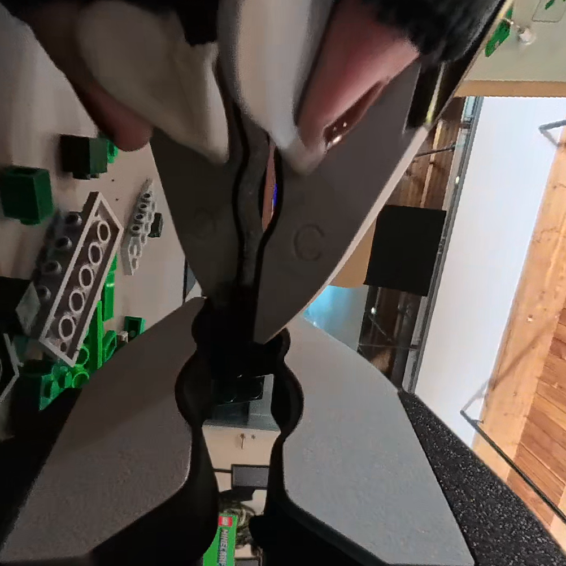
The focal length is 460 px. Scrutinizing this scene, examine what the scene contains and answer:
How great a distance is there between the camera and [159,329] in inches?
4.31

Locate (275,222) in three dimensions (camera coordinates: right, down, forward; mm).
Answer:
(-2, -12, 103)

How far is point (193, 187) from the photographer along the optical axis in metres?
0.109

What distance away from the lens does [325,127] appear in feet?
0.251

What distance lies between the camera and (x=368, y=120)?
9.3cm

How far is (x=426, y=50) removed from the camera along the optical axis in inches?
2.80

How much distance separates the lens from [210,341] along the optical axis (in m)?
0.116

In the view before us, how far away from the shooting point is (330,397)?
9.1cm

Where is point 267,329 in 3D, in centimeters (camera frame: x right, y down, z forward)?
(-0.4, 1.2, 10.9)

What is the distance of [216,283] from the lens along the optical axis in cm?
11.3

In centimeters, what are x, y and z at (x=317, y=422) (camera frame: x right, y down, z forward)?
(0.6, 2.7, 8.4)

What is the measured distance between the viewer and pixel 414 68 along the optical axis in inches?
3.53
